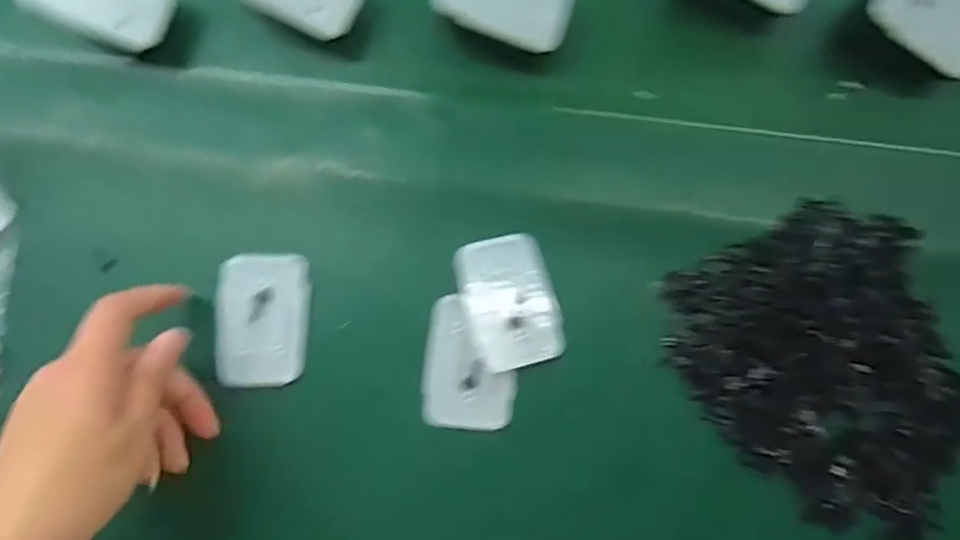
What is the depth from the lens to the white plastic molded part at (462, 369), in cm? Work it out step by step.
Edges: (456, 294), (456, 429)
Real span across the line of sight ≈ 7.2 cm
Span in pixels = 429 − 294 = 135 px
Focal length ≈ 610 px
Depth = focal length × real span ÷ span in pixels = 610 × 7.2 ÷ 135 = 32.5 cm
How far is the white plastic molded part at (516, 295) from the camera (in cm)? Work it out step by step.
Edges: (489, 238), (526, 366)
Real span across the line of sight ≈ 7.2 cm
Span in pixels = √((526 − 489)² + (366 − 238)²) = 133 px
Depth = focal length × real span ÷ span in pixels = 610 × 7.2 ÷ 133 = 33.0 cm
